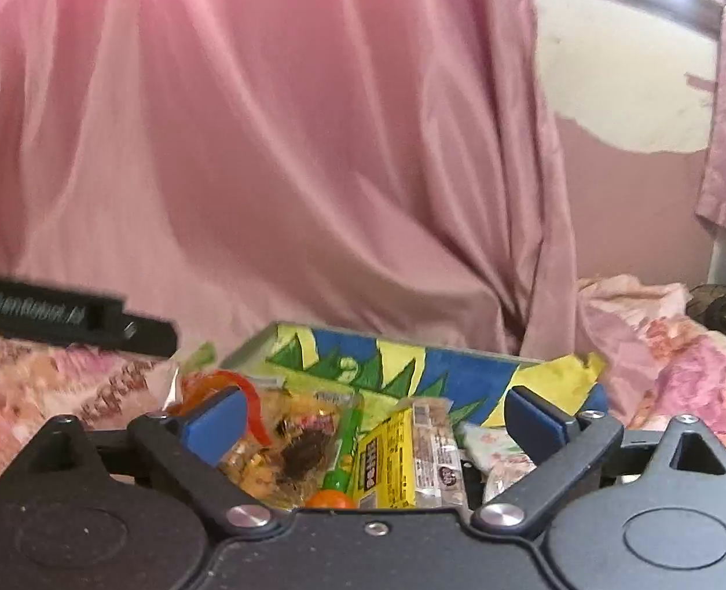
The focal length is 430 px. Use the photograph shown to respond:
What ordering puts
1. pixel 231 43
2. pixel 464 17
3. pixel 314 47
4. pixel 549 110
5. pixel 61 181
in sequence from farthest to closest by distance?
1. pixel 61 181
2. pixel 314 47
3. pixel 549 110
4. pixel 464 17
5. pixel 231 43

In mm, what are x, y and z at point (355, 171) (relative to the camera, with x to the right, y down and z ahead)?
(-9, -137, 469)

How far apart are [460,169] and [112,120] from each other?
0.49m

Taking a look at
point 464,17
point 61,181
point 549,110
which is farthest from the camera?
point 61,181

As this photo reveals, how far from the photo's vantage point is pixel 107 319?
5.72 inches

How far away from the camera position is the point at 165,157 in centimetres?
48.6

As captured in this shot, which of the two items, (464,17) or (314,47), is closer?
(464,17)

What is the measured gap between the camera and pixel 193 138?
1.370 feet

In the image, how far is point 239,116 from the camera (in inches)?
14.38

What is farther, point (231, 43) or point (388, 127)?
point (388, 127)

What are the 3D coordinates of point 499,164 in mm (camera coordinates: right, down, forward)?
(143, -137, 424)

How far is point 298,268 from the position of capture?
45.8cm

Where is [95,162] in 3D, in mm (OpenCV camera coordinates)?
(-393, -190, 525)

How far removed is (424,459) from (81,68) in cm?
67.2

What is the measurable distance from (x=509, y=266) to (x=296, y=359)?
0.26m

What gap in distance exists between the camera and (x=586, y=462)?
0.07 metres

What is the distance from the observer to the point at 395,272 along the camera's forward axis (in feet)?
1.41

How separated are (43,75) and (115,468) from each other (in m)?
0.64

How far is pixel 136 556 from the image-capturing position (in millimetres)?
44

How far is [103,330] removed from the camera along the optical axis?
144mm

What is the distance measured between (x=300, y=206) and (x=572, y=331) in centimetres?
30.1

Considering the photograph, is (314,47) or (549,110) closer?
(549,110)

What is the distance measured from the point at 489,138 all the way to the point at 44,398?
53.2cm
